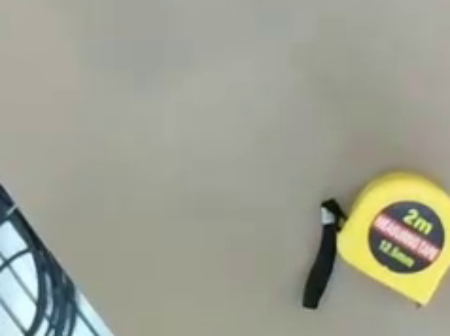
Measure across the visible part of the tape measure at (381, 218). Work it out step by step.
True size ≈ 5.6 cm
Opposite edges: (380, 178), (384, 284)
Size in pixels = √((384 - 380)² + (284 - 178)²) = 106 px
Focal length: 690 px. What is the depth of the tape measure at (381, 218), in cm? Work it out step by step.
Distance = focal length · true size / size in pixels = 690 · 5.6 / 106 = 36.5 cm
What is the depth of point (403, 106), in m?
0.34
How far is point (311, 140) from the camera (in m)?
0.36
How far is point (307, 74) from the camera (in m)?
0.35
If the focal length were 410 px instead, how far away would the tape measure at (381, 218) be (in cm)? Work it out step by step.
Distance = focal length · true size / size in pixels = 410 · 5.6 / 106 = 21.7 cm
